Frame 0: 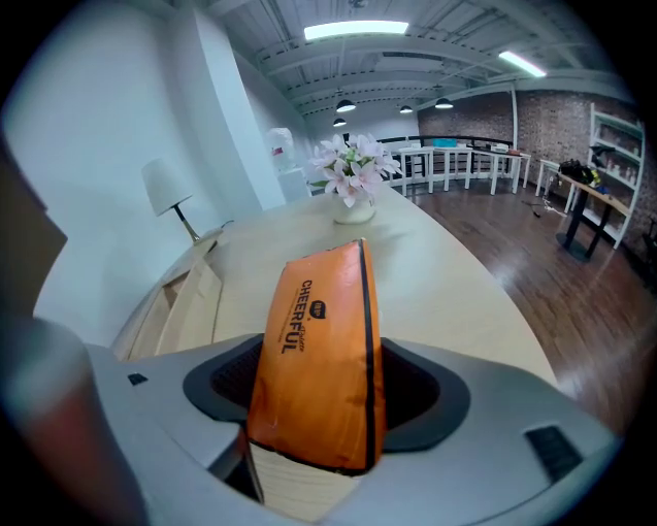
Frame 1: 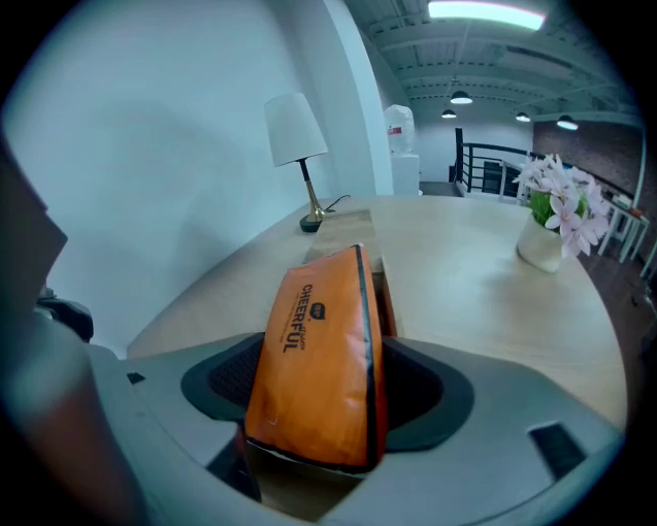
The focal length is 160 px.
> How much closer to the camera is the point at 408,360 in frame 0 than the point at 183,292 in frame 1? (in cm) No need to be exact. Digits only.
32
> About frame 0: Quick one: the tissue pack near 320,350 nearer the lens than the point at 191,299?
Yes
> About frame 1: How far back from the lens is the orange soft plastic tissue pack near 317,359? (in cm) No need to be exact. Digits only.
8
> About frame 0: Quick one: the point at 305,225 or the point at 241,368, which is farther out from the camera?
point at 305,225
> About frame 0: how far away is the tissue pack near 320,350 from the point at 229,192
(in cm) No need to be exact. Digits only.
126
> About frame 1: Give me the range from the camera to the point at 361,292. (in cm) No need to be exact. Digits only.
11
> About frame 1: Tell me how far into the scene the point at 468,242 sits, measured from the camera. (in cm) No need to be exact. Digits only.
27
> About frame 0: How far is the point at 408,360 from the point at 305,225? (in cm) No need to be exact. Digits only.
42
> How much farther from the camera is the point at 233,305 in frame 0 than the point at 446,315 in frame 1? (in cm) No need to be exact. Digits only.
8
